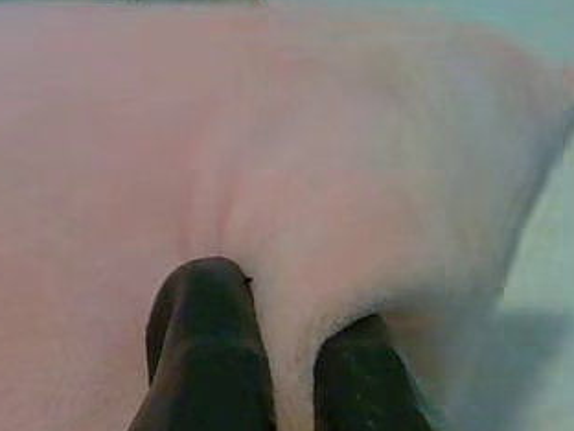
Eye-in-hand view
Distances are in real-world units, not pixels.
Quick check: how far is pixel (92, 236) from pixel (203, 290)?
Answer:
4.5cm
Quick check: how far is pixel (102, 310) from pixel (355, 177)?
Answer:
4.1cm
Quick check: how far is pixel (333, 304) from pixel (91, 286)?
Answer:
4.9cm
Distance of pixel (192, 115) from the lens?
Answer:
13.7cm
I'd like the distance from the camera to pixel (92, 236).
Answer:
11.9cm
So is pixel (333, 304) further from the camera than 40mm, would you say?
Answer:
Yes
